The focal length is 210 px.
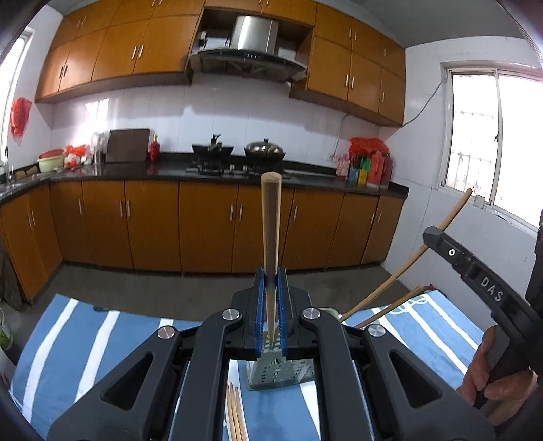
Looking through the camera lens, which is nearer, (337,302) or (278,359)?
(278,359)

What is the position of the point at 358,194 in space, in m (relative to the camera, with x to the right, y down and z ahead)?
(0.702, -0.208, 1.573)

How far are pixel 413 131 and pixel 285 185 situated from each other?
1.466 metres

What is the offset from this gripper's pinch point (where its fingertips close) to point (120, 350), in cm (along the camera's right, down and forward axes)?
(-28.2, 21.0, 12.9)

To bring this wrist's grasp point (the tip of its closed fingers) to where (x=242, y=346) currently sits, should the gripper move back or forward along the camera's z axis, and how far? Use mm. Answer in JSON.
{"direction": "back", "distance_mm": 70}

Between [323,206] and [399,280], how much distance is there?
117.4 centimetres

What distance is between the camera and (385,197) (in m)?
1.666

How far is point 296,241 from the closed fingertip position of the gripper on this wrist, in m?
1.471

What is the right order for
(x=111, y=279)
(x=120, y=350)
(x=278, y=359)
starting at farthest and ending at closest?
(x=111, y=279)
(x=120, y=350)
(x=278, y=359)

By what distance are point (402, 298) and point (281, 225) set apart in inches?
51.68

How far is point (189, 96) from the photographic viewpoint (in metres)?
1.477

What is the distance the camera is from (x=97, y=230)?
1.125 metres

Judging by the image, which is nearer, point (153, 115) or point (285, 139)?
point (153, 115)

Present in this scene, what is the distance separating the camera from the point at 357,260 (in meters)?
1.847

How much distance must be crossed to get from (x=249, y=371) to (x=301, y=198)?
1.278 metres

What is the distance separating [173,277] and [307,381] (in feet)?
4.565

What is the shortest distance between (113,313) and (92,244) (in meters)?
1.278

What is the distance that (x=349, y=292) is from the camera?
61.33 inches

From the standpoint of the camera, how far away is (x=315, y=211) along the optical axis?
1525 millimetres

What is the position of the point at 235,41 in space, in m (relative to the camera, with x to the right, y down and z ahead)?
(-0.272, -1.366, 1.147)

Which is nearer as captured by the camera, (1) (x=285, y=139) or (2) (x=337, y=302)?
(2) (x=337, y=302)

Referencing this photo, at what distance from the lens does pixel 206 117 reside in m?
1.589

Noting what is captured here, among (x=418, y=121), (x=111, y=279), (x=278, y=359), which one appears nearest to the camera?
(x=278, y=359)

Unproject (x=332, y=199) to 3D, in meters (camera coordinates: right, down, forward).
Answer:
(0.464, -0.159, 1.528)

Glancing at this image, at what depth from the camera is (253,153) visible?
1489 millimetres

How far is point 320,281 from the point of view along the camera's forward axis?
167.5 cm

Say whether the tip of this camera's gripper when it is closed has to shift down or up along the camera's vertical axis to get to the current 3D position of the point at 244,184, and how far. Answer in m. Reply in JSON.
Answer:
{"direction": "up", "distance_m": 0.265}
